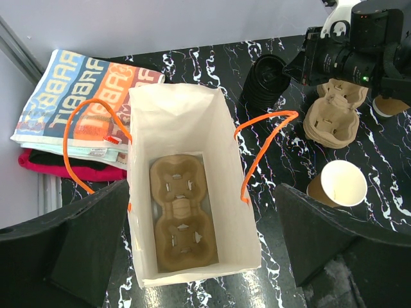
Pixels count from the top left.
Of the cup carrier at (182, 218) and pixel (391, 209), which has the smaller depth?
cup carrier at (182, 218)
Estimate depth: pixel (92, 233). (in cm) Digits only.
10.1
how far away is the cup carrier at (182, 218) from pixel (216, 75)
(in cm) Digits only.
37.2
So how far is pixel (92, 233) from pixel (124, 271)? (in cm) Digits only.
41.7
Does pixel (368, 229) or pixel (124, 271) sit farther from the camera?
pixel (124, 271)
From this vantage point, how far off is pixel (216, 75)? (in cm) Digits only.
64.1
What's the spatial distance between pixel (391, 209) and pixel (133, 223)? (in cm) Digits only.
56.8
